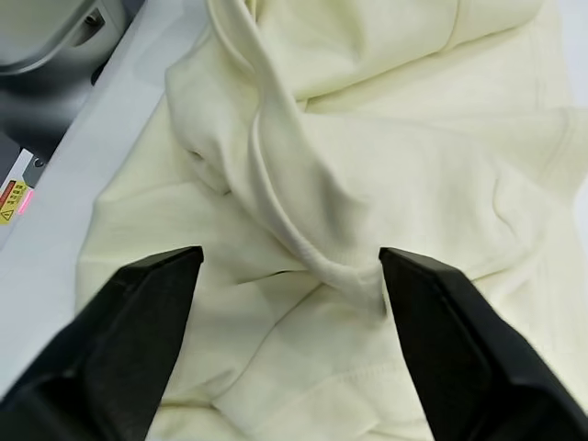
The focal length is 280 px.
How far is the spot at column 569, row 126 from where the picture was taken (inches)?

5.2 in

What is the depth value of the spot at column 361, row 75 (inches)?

4.9 in

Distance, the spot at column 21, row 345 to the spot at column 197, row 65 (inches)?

5.1 in

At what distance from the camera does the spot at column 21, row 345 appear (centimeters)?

10.3 cm

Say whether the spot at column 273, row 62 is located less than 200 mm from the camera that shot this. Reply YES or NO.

YES

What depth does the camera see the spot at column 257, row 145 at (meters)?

0.098 m

